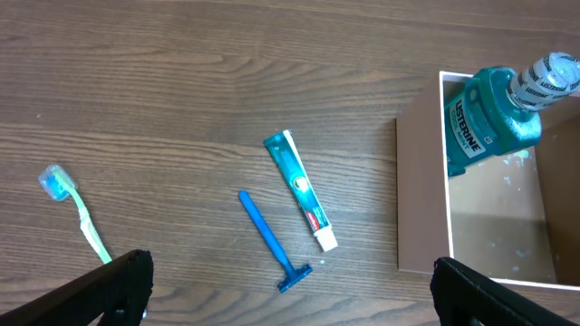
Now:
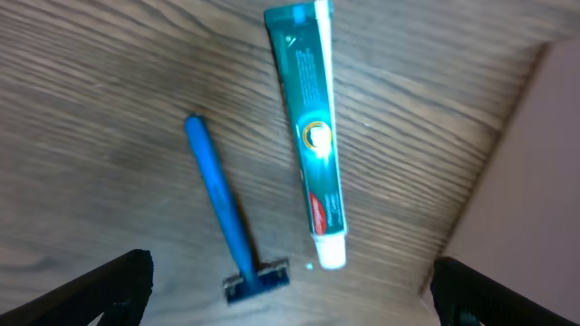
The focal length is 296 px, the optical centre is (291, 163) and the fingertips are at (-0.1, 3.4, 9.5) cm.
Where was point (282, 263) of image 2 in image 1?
[305, 262]
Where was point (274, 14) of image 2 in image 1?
[267, 141]
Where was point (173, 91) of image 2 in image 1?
[230, 184]
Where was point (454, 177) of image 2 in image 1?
[384, 190]
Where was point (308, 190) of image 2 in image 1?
[304, 210]
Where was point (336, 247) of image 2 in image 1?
[328, 235]
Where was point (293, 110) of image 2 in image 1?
[286, 176]
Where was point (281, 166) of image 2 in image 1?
[289, 206]
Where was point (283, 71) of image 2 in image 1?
[277, 161]
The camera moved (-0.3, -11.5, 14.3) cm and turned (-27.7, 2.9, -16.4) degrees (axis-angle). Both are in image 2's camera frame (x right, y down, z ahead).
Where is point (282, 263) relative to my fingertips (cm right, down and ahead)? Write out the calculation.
In image 1: (305, 262)
Lens distortion: small
With the camera's turn undone = (305, 262) rotated by (27.7, -2.9, 16.4) degrees = (282, 115)
Disparity in y = 115 − 263 = -148 px
Pixels from centre = 115 − 163 = -48 px
Depth = (focal length × move down − pixels from centre × move ahead) ÷ disparity = (296 × (-11.5) − (-48) × 14.3) ÷ (-148) = (-3404 − (-686.4)) ÷ (-148) = -2717.6 ÷ (-148) = 18.4 cm
Right of the camera = (x − centre x) × depth ÷ focal length = (282 − 291) × 18.4 ÷ 296 = -0.6 cm
Down from the camera = (y − centre y) × depth ÷ focal length = (263 − 163) × 18.4 ÷ 296 = 6.2 cm
Offset = (right, down, depth) − fingertips = (-0.6, 6.2, 18.4) − (-0.1, 3.4, 9.5) = (-0.5, 2.8, 8.9) cm
Between the fingers? no
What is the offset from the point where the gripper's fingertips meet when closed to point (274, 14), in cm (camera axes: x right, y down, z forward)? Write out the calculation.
In image 1: (267, 141)
Lens distortion: small
With the camera's turn undone = (267, 141) rotated by (27.7, -2.9, 16.4) degrees = (278, -30)
Disparity in y = -30 − 14 = -44 px
Pixels from centre = -30 − 163 = -193 px
Depth = (focal length × move down − pixels from centre × move ahead) ÷ disparity = (296 × (-11.5) − (-193) × 14.3) ÷ (-44) = (-3404 − (-2759.9)) ÷ (-44) = -644.1 ÷ (-44) = 14.6 cm
Right of the camera = (x − centre x) × depth ÷ focal length = (274 − 291) × 14.6 ÷ 296 = -0.8 cm
Down from the camera = (y − centre y) × depth ÷ focal length = (14 − 163) × 14.6 ÷ 296 = -7.3 cm
Offset = (right, down, depth) − fingertips = (-0.8, -7.3, 14.6) − (-0.1, 3.4, 9.5) = (-0.7, -10.7, 5.1) cm
Between the fingers? no
